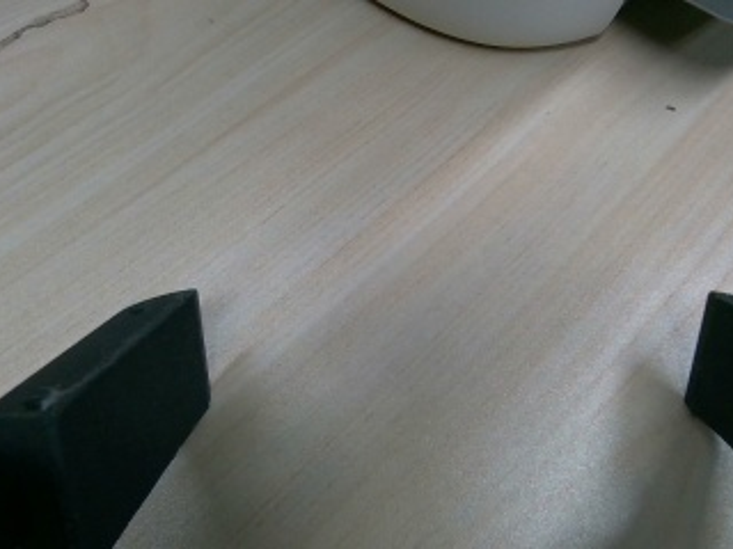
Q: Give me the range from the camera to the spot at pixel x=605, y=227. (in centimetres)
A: Somewhere near 11 centimetres.
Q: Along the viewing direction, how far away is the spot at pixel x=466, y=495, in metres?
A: The spot at pixel x=466, y=495 sits about 0.09 metres away.
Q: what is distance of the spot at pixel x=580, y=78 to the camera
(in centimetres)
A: The camera is 13 centimetres from the spot at pixel x=580, y=78.
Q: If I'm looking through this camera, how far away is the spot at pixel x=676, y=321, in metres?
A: About 0.10 metres from the camera.
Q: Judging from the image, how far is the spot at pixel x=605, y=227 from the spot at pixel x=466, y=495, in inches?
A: ~3 inches
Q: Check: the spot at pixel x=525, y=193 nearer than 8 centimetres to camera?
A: no
